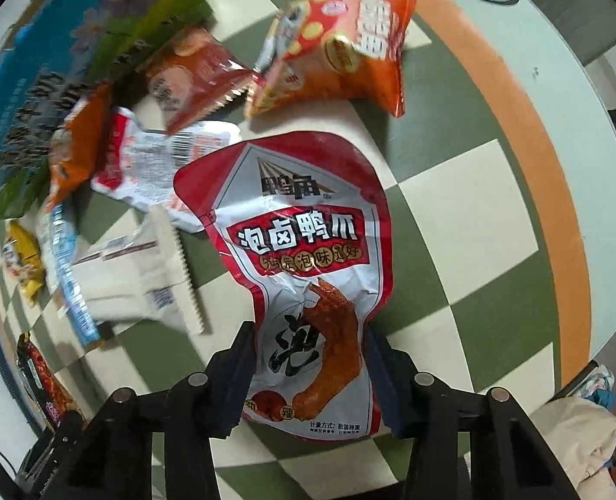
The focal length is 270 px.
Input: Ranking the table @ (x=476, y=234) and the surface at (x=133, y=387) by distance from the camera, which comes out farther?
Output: the surface at (x=133, y=387)
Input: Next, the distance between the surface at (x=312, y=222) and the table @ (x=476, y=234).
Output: 93 mm
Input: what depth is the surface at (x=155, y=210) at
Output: 151 mm
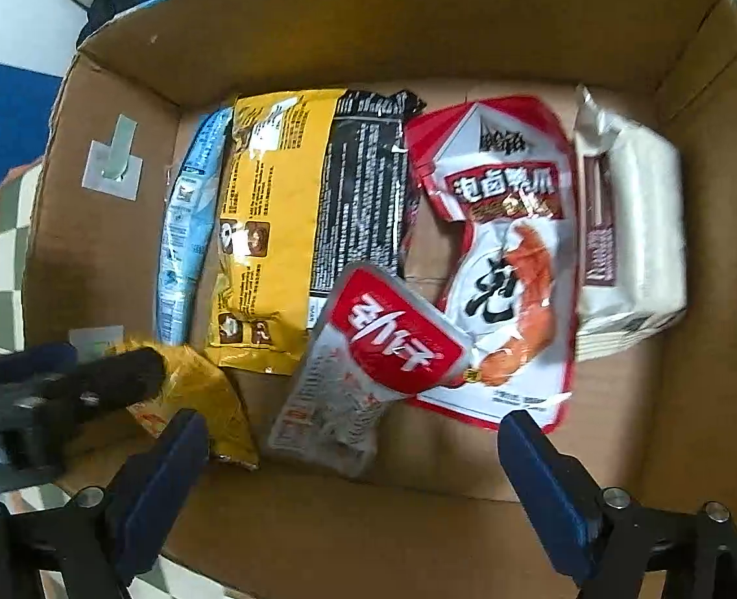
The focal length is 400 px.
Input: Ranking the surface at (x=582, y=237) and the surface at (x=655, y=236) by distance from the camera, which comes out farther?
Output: the surface at (x=582, y=237)
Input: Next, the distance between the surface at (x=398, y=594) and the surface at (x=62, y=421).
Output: 128 mm
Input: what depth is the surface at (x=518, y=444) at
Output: 100 mm
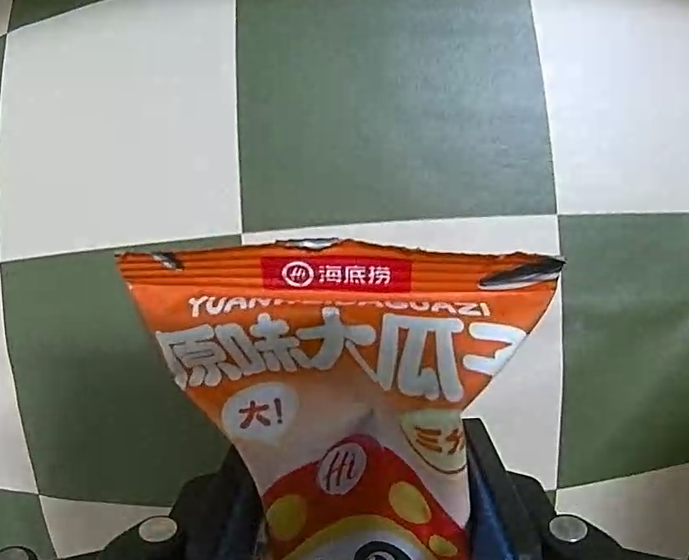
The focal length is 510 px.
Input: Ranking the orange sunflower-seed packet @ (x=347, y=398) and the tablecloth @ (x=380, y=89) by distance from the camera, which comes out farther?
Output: the tablecloth
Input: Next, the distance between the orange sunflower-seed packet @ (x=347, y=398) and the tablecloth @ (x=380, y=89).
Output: 69 mm
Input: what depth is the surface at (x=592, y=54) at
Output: 106 mm
